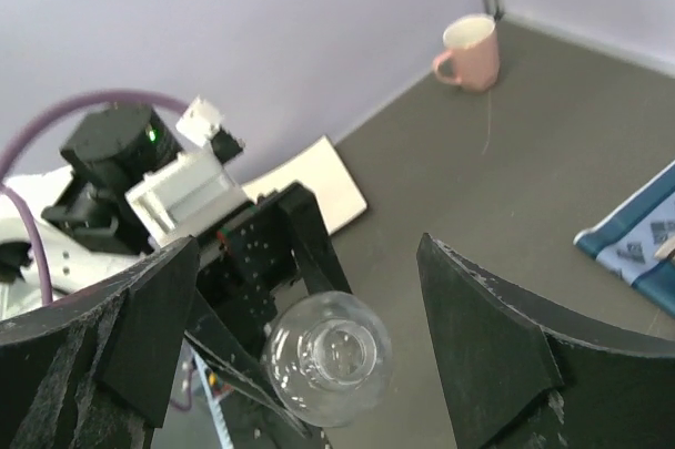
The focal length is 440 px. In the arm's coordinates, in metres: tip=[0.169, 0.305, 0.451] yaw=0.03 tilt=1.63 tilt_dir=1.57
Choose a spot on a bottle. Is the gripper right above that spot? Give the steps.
Bottle: at (328, 363)
Where the gripper would land: (388, 355)
Offset right in the picture ≈ -0.027 m
Offset up in the picture ≈ -0.003 m
Picture right, in the arm's axes = (cos(yaw), sin(yaw)) = (cos(0.03), sin(0.03)) = (1.000, 0.030)
Picture up, in the arm's axes = (-sin(yaw), cos(yaw)) = (-0.030, 1.000)
Move = offset right · picture right + offset up · picture up = -0.027 · (1.000, 0.030) + (-0.003) · (-0.030, 1.000) = (-0.027, -0.004) m
Goal = tip + move = (0.169, 0.305) + (-0.027, -0.004) = (0.142, 0.301) m
Length of the move = √((-0.027)² + (-0.004)²) = 0.027 m
Lined up (within 0.02 m)? 0.027 ≥ 0.02, so no
